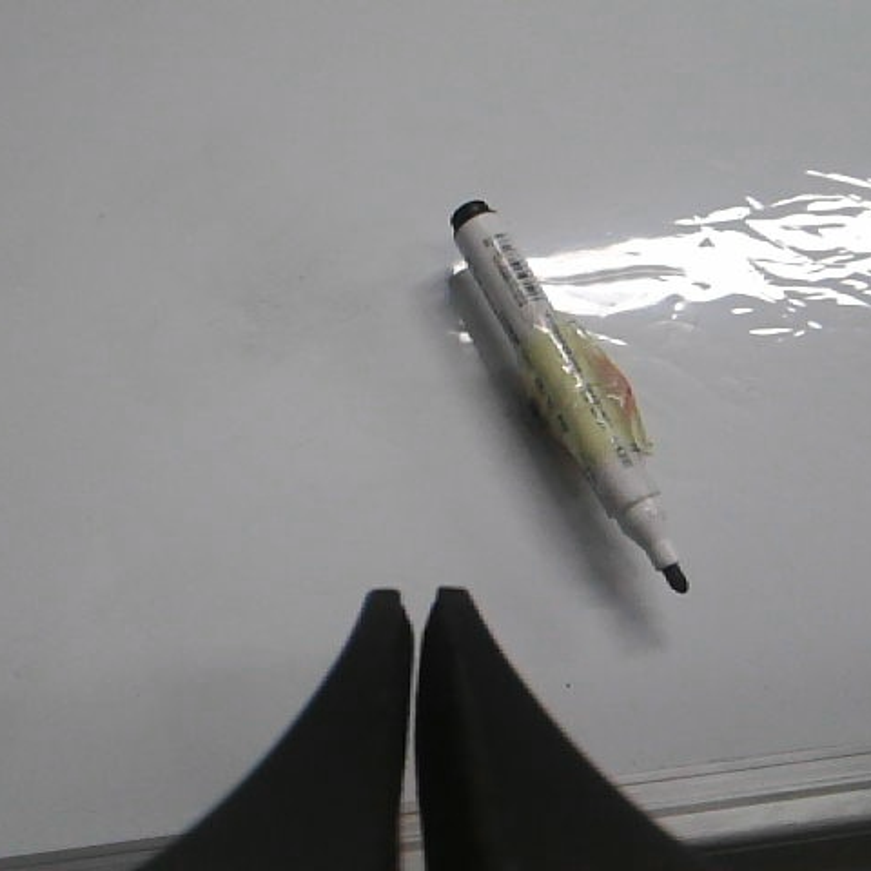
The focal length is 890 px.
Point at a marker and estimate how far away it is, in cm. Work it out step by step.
Pixel: (574, 385)
Opposite edges: (459, 209), (665, 519)
Size in the image = √((665 - 459)² + (519 - 209)²) = 372 px
Physical size ≈ 11.1 cm
Distance from the camera = focal length · physical size / size in the image = 890 · 11.1 / 372 = 26.6 cm
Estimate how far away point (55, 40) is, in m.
0.335
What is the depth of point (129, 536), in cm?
26.3
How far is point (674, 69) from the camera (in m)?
0.328
